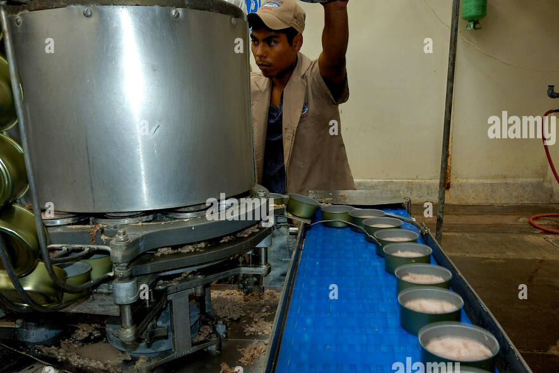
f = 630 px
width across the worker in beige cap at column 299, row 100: 38 cm.
